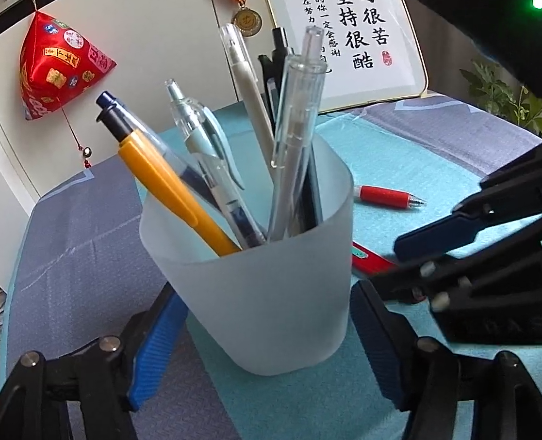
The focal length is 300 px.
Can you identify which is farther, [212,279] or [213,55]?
[213,55]

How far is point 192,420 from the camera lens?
0.119m

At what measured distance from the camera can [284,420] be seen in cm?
11.4

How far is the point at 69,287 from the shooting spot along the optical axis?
0.201 metres

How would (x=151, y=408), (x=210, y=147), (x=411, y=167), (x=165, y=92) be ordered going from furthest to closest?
(x=165, y=92)
(x=411, y=167)
(x=151, y=408)
(x=210, y=147)

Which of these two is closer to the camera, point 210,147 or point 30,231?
point 210,147

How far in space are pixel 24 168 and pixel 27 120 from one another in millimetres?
110

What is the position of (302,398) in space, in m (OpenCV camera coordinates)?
(0.014, 0.084, 0.121)

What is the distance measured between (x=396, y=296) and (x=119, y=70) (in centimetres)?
59.4

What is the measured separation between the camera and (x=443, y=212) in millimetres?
190

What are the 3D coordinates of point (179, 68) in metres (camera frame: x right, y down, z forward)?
(-0.187, -0.308, 0.532)

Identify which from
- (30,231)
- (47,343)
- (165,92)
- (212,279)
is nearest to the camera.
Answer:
(212,279)

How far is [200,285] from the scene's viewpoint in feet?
0.267

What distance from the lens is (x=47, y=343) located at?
0.160 metres

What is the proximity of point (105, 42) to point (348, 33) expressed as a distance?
1.457 feet

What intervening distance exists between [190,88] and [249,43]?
161mm

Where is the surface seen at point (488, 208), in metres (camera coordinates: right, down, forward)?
(0.109, -0.005, 0.120)

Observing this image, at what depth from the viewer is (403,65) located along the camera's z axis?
327 mm

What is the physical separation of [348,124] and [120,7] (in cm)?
48.6

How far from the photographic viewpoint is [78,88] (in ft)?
1.340

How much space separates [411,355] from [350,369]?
0.066 metres

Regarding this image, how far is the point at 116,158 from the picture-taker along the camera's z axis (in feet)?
1.238

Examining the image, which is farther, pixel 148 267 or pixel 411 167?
pixel 411 167
